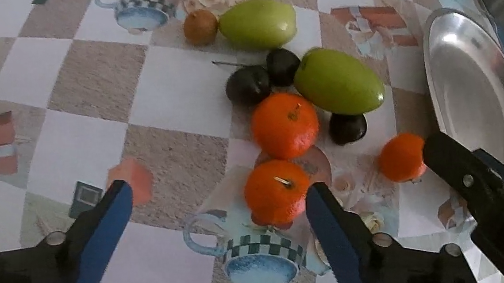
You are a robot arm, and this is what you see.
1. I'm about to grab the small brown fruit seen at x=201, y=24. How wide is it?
0.9 inches
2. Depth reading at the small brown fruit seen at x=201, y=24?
7.1 inches
